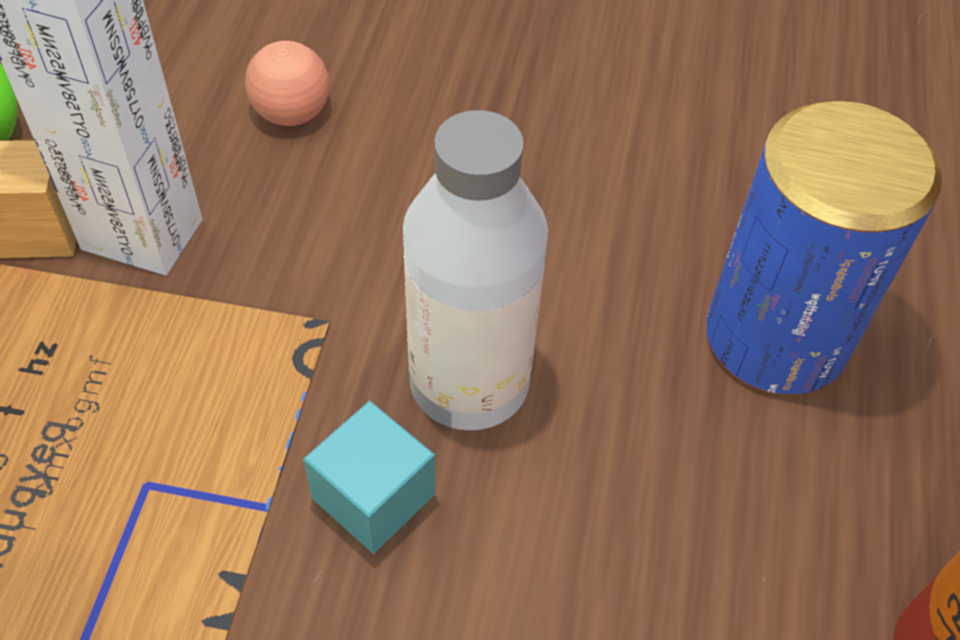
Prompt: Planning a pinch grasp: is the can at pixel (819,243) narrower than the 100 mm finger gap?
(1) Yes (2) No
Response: (1)

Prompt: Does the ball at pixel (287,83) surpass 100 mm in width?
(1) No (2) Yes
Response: (1)

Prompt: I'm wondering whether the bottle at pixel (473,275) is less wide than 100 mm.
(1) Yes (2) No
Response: (1)

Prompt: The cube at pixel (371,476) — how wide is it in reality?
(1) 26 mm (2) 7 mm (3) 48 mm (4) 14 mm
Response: (3)

